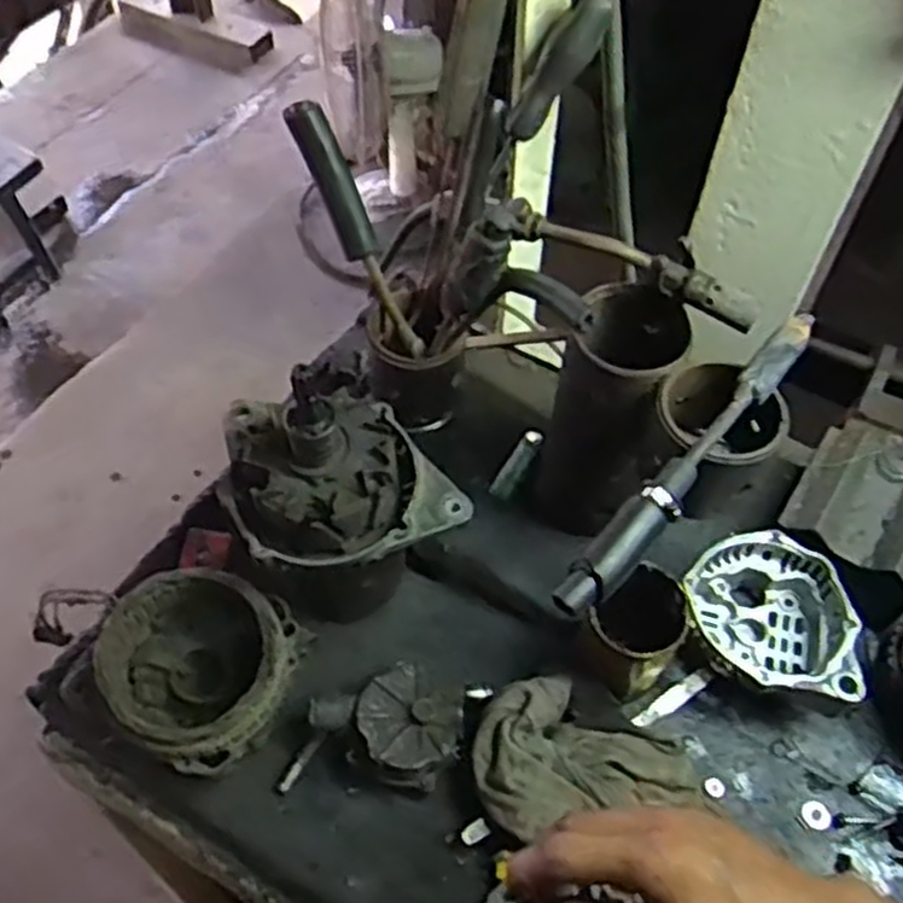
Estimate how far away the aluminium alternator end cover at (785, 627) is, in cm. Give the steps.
Edge pixels: (687, 618), (860, 618)
True size across the line of sight ≈ 13.8 cm
Apparent size = 860 − 687 = 173 px
Focal length ≈ 920 px
Depth = focal length × true size / apparent size = 920 × 13.8 / 173 = 73.4 cm
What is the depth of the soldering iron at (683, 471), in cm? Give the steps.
Edge pixels: (813, 318), (564, 613)
True size across the line of sight ≈ 24.5 cm
Apparent size = √((813 − 564)² + (613 − 318)²) = 386 px
Depth = focal length × true size / apparent size = 920 × 24.5 / 386 = 58.4 cm
